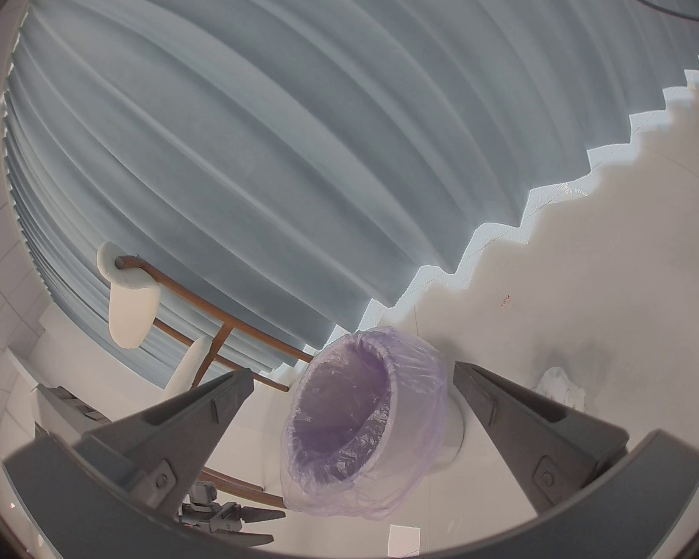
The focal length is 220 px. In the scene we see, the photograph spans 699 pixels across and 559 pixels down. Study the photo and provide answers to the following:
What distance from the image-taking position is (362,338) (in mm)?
332

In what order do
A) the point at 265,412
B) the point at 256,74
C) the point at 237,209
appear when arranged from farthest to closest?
1. the point at 265,412
2. the point at 237,209
3. the point at 256,74

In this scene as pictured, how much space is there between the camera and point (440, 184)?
1.582 ft

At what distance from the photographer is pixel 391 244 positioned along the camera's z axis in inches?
23.91

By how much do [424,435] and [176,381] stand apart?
0.490 meters

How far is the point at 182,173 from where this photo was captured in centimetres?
47.6

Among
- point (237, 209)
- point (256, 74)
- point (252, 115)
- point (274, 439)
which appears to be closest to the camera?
point (256, 74)

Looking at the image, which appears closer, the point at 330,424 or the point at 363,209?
the point at 330,424

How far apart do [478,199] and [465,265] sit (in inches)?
7.15

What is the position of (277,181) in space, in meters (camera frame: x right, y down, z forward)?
(-0.167, -0.224, 0.467)

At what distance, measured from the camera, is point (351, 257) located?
0.576m

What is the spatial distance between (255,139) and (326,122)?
0.588 ft

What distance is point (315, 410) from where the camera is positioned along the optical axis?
1.241ft

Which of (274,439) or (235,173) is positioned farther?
(274,439)

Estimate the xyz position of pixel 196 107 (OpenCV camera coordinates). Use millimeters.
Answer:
(-350, -378, 346)

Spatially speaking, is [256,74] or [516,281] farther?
[516,281]

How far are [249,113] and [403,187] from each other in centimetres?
39.8

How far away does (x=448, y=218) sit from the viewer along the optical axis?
0.510 metres

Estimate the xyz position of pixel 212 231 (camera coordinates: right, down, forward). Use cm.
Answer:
(-37.8, -12.6, 53.9)

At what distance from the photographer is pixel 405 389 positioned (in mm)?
237

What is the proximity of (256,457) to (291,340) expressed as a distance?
0.519 m

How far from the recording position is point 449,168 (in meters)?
0.439

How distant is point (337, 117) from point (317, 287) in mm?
476
